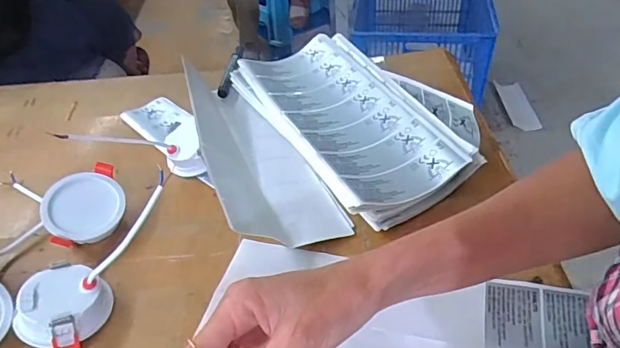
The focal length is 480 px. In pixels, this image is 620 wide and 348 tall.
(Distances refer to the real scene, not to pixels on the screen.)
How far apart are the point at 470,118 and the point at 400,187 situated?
10.5 cm

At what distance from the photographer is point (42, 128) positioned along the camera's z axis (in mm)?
607

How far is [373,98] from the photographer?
0.55m

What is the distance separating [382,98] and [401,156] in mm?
91

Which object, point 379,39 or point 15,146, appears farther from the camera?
point 379,39

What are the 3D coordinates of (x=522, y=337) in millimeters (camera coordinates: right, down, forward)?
(157, 121, 355)

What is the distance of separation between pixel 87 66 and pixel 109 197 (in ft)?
3.16

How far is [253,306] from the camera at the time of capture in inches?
10.57

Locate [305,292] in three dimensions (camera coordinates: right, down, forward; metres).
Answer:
(-0.003, 0.067, 0.273)

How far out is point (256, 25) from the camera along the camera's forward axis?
219.1 centimetres

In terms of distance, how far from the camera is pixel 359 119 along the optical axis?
1.750 ft

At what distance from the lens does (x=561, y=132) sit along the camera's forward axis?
185.4 centimetres

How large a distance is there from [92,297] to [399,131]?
1.065 feet

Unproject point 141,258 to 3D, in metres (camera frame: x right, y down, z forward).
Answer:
(-0.154, 0.078, 0.441)

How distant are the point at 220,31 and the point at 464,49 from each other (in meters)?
1.54

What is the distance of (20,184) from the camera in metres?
0.53

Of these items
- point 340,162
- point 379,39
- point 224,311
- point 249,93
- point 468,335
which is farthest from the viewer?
point 379,39

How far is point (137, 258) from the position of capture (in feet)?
1.45

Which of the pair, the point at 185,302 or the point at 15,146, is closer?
the point at 185,302

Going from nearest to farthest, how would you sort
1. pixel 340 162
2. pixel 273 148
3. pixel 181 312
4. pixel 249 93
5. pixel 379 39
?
pixel 181 312
pixel 340 162
pixel 273 148
pixel 249 93
pixel 379 39

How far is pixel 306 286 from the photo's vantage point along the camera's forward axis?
0.28 m

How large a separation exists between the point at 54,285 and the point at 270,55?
1.95 m

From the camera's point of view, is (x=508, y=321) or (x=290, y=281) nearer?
(x=290, y=281)
